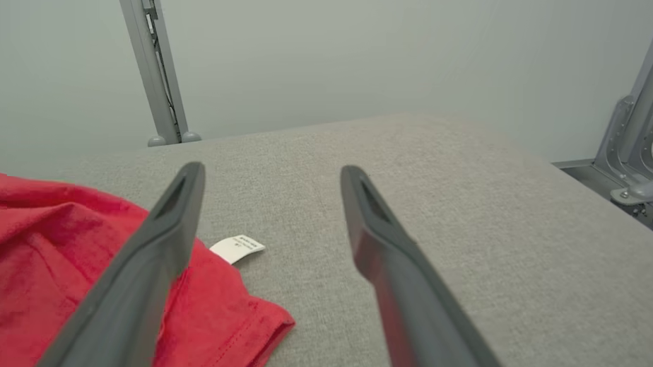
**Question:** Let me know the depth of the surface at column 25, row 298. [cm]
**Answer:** 17.2

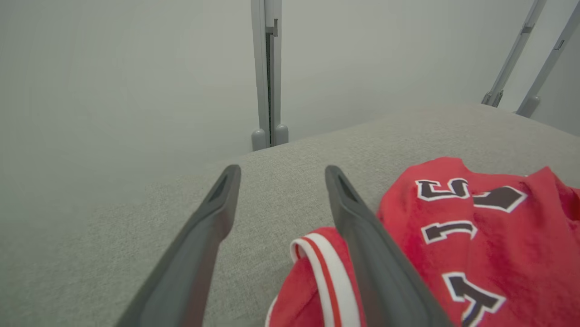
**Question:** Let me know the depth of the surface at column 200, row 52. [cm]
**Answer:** 44.4

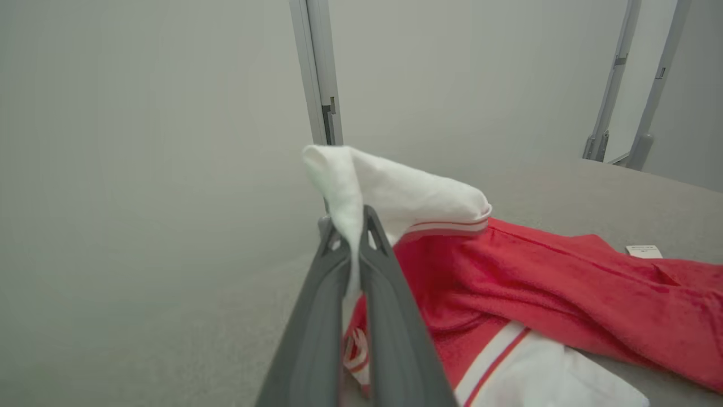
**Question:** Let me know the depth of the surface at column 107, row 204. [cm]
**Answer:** 39.2

